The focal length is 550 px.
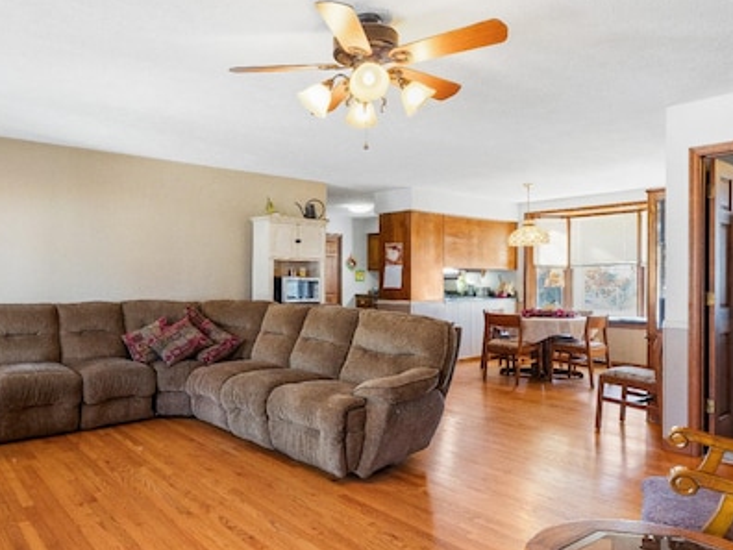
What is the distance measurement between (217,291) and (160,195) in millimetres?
1200

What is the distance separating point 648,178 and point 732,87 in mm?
3390

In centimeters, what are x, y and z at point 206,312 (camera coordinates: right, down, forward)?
(-154, 35, 514)

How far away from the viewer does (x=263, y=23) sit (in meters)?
2.59

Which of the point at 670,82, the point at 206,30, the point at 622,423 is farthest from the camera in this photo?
the point at 622,423

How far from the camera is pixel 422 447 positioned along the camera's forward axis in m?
3.53

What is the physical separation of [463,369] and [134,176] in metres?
4.65

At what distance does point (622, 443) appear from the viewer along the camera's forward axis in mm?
4196

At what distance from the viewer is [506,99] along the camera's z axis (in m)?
3.87

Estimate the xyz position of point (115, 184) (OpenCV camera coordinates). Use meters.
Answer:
(-2.44, -0.88, 5.14)

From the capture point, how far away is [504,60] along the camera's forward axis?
3.18 m

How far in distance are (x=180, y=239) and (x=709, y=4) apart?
15.2 feet

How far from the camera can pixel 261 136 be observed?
463 cm

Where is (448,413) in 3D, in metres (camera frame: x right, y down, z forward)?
(0.69, 1.21, 4.92)

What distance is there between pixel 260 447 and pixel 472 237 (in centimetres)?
541

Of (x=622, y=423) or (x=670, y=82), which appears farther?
(x=622, y=423)

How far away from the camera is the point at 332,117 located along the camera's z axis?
4.24m

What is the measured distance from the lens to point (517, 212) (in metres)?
9.07

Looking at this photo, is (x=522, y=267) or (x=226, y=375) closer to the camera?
(x=226, y=375)

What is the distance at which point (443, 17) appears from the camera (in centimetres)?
262

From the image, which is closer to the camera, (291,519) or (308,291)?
(291,519)

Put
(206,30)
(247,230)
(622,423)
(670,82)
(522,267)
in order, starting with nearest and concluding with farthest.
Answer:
1. (206,30)
2. (670,82)
3. (622,423)
4. (247,230)
5. (522,267)

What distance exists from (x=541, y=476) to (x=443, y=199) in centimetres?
504
